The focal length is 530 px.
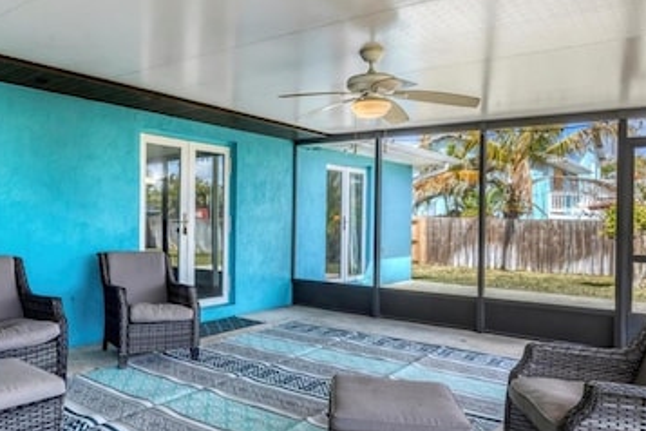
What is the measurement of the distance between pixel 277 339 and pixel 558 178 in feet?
11.8

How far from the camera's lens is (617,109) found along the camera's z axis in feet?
19.7

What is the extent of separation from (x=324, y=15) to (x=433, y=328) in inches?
172

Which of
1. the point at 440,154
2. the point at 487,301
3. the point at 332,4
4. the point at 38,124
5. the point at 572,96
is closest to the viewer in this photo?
the point at 332,4

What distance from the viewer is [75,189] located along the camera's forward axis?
4.78m

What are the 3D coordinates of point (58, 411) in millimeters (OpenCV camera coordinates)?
(-1381, 1030, 2588)

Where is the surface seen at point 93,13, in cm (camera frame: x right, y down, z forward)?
(-141, -124, 310)

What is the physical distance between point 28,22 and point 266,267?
15.2 ft

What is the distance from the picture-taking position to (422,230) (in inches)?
305

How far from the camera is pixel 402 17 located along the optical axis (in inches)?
131

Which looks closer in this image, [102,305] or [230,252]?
[102,305]

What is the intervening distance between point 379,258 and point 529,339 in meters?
1.95

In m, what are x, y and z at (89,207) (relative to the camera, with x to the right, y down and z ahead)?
(-2.29, -0.08, 4.92)

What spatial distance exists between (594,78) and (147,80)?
379 cm

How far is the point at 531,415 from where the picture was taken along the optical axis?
2679 mm

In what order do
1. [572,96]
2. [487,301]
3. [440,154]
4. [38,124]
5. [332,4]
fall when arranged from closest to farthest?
[332,4] → [38,124] → [572,96] → [487,301] → [440,154]

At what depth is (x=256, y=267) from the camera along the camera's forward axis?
705 cm

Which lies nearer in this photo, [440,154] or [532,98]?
[532,98]

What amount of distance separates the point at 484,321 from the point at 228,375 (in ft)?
11.2

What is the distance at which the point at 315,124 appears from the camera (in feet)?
22.4

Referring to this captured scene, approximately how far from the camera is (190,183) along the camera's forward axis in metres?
6.15

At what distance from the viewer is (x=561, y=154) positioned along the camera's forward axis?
21.5 ft
